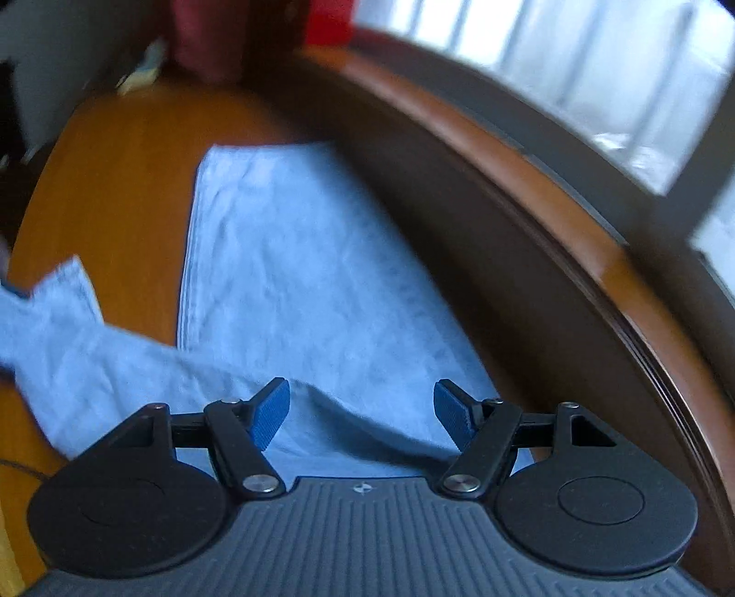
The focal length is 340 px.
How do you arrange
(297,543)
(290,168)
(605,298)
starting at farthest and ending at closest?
(290,168)
(605,298)
(297,543)

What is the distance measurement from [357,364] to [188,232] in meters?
0.198

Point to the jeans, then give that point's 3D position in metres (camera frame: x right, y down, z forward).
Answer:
(294, 294), at (-0.052, -0.008, 0.260)

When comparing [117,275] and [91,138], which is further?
[91,138]

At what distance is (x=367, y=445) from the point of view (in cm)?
19.5

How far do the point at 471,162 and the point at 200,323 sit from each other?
25.2 centimetres

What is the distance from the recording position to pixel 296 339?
0.235 m

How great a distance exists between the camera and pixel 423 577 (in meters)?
0.036

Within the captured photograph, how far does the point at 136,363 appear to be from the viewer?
198 millimetres

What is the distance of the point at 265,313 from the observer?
0.797 ft

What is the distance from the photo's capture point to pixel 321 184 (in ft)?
1.154

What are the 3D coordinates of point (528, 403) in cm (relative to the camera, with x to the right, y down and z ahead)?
(13.0, 7.7, 23.7)

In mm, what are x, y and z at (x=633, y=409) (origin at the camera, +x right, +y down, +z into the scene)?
(185, 72, 171)

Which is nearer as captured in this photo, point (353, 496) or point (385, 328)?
point (353, 496)

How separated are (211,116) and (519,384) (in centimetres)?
54.8

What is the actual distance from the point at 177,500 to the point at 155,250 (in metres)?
0.276

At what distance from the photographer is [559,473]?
0.177 ft

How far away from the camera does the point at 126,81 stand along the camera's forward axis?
0.516m
